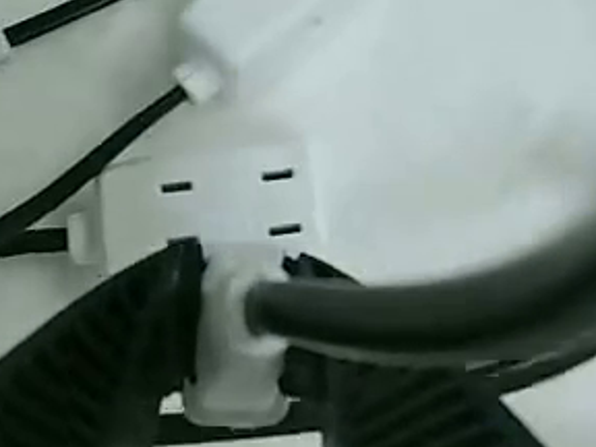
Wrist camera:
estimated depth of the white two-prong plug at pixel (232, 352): 12.3 centimetres
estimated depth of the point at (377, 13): 23.2 centimetres
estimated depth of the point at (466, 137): 22.7 centimetres
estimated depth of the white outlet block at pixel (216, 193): 22.0 centimetres
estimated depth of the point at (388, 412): 10.1 centimetres
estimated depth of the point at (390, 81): 22.9 centimetres
